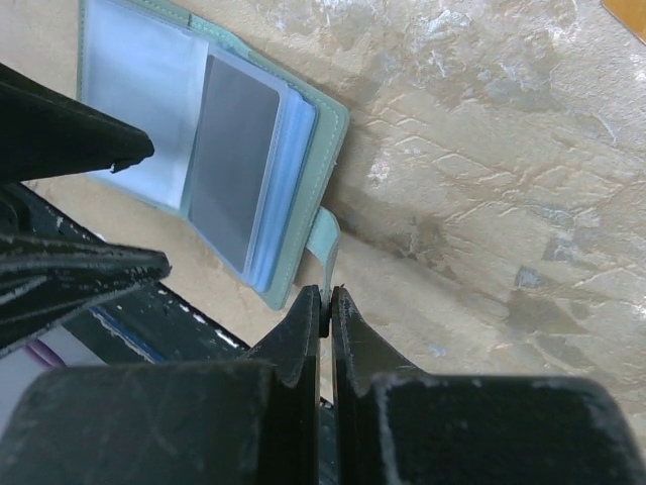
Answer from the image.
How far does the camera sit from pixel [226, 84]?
16.9 centimeters
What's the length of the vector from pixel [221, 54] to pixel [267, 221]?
7.5 centimeters
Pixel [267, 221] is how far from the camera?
17.3 centimeters
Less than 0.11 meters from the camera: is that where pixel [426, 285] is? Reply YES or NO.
NO
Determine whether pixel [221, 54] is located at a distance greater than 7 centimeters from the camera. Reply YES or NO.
YES
